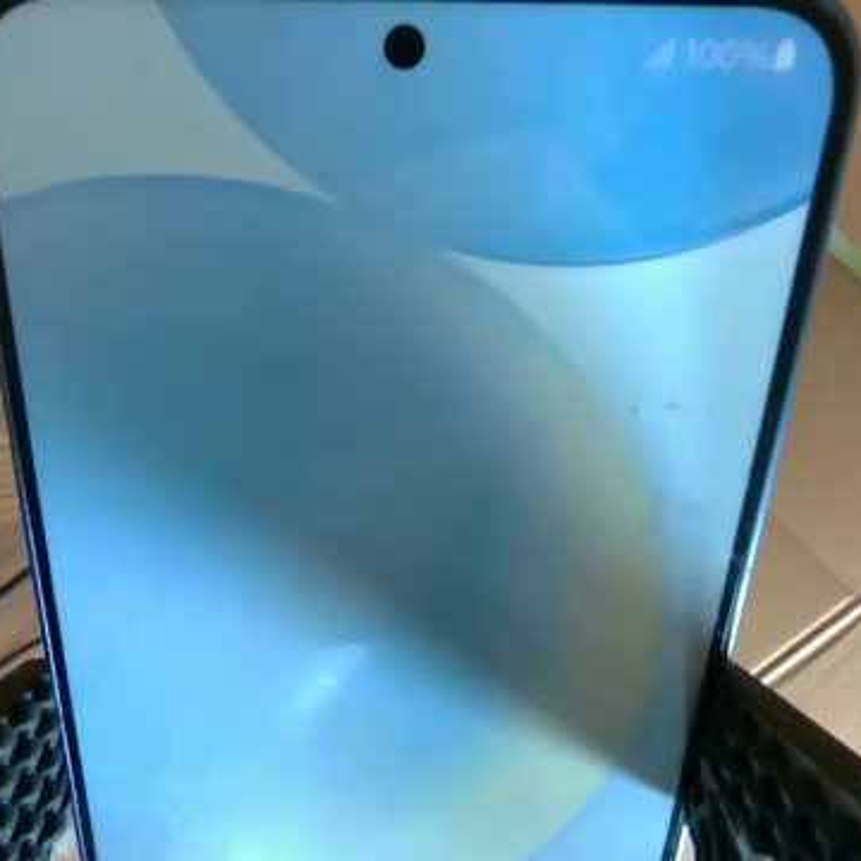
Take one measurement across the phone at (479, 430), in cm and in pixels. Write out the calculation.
Physical size ≈ 7.8 cm
Edges: (10, 430), (780, 430)
Apparent size = 780 - 10 = 770 px
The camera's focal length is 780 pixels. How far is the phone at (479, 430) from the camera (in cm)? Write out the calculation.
Distance from the camera = focal length · physical size / apparent size = 780 · 7.8 / 770 = 7.9 cm
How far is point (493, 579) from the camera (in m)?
0.09
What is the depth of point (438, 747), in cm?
9.4
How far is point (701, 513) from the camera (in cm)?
8.0
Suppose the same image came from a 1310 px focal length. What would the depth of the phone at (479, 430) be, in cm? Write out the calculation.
Distance from the camera = focal length · physical size / apparent size = 1310 · 7.8 / 770 = 13.3 cm
